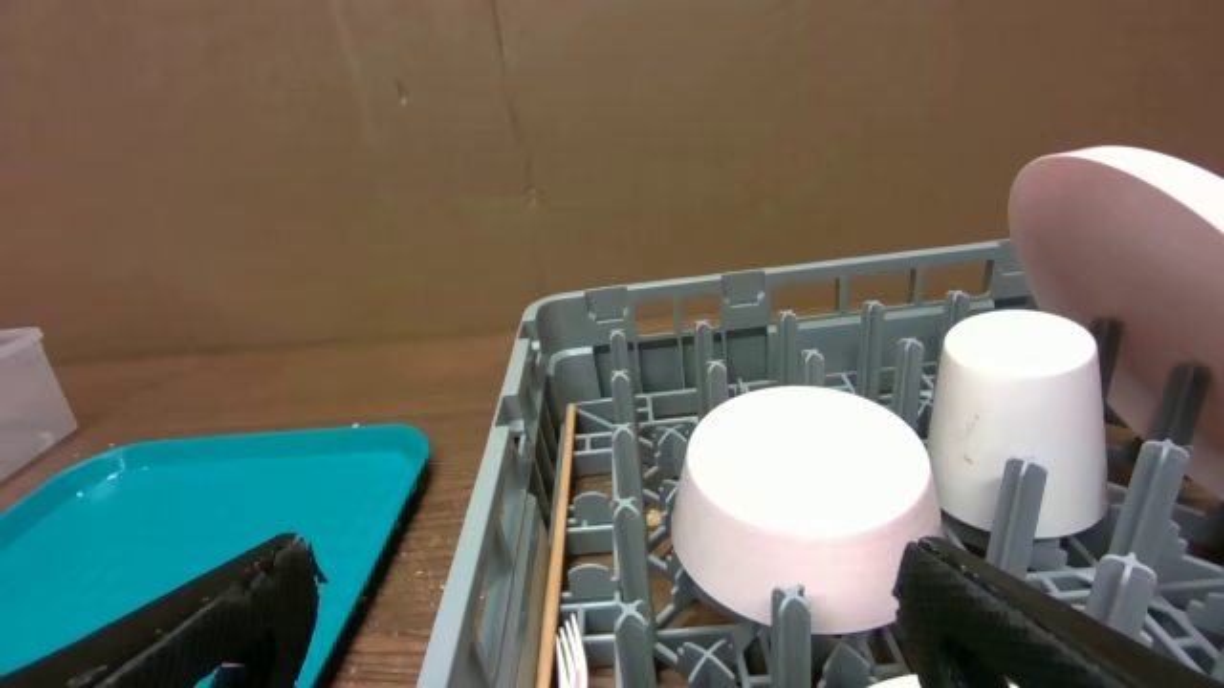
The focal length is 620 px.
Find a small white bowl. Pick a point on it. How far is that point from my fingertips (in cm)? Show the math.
Where the fingertips would meet: pixel (605, 569), depth: about 9.5 cm
Small white bowl: pixel (806, 497), depth: about 23.6 cm
Forward = object depth - fingertip depth = 23.6 - 9.5 = 14.1 cm
Right of the fingertips: about 7.6 cm
Down from the fingertips: about 2.5 cm
Straight-line distance = sqrt(forward^2 + right^2 + down^2) = sqrt(14.1^2 + 7.6^2 + 2.5^2) = 16.2 cm
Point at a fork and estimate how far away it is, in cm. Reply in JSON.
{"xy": [570, 656], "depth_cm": 26.5}
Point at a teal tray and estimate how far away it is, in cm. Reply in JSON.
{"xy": [167, 505], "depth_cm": 44.5}
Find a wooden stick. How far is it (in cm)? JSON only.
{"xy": [570, 409], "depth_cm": 45.1}
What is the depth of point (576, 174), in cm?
58.2
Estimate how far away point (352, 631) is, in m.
0.324
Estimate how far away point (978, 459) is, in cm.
27.6
